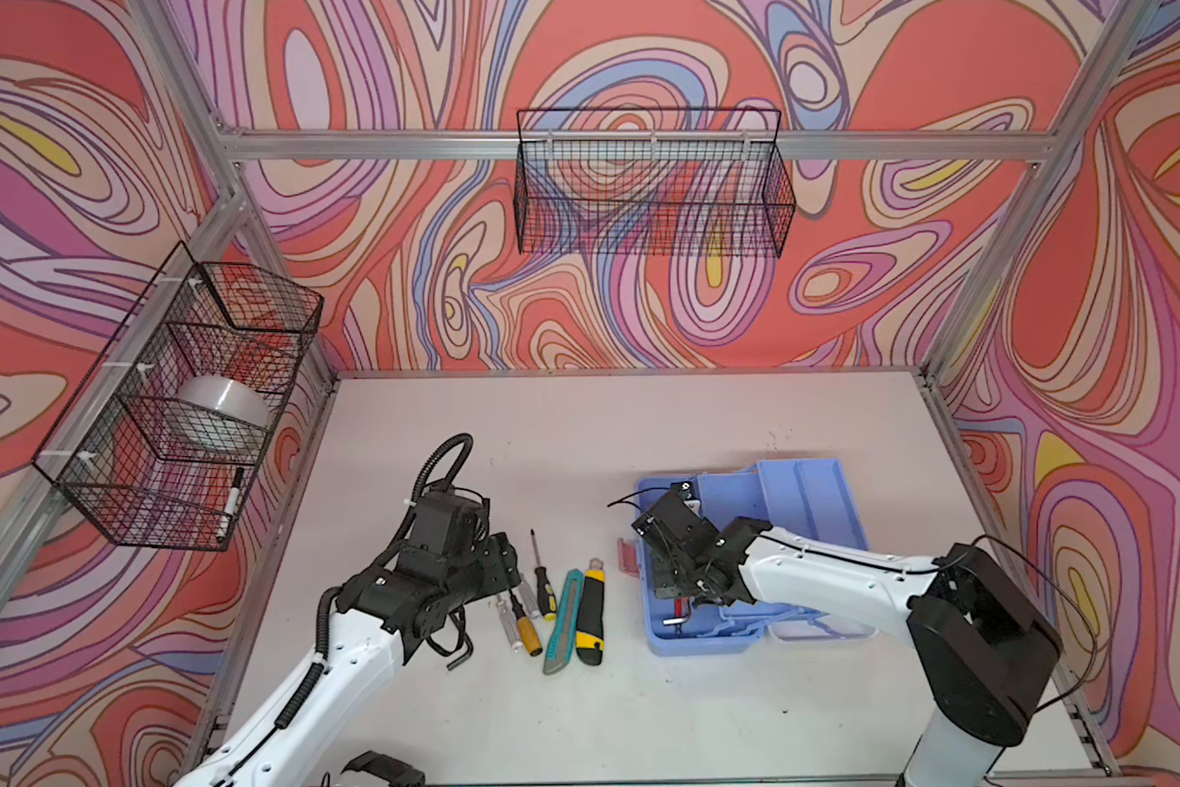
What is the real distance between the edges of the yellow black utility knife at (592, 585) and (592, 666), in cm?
11.5
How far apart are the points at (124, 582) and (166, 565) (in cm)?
7.2
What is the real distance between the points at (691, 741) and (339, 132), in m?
0.97
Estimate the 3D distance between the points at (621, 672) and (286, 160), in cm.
89.1
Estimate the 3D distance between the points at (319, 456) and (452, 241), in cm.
44.1
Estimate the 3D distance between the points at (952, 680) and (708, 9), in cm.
82.5
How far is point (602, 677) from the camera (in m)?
0.87
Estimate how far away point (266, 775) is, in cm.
42.8
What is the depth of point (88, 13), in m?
0.71
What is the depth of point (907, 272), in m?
1.13
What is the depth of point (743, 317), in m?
1.20
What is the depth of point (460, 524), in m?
0.64
